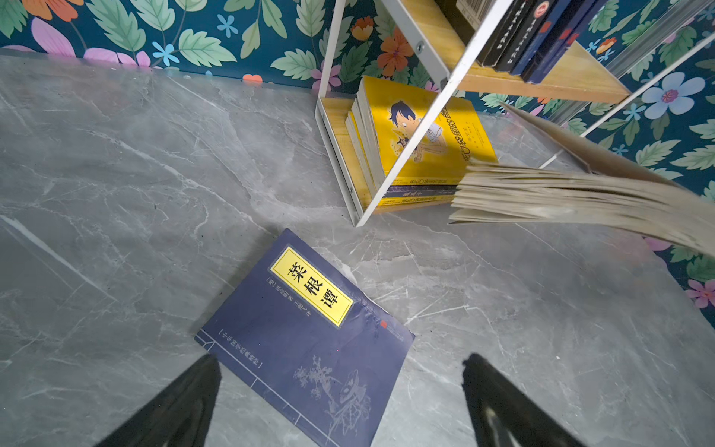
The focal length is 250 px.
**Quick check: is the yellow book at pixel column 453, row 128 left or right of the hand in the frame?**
Right

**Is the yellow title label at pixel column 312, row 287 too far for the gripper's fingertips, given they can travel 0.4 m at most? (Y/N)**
N

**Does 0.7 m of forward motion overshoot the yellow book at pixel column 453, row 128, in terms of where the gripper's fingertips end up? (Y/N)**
Y

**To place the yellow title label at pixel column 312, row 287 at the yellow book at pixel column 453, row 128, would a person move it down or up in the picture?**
Up

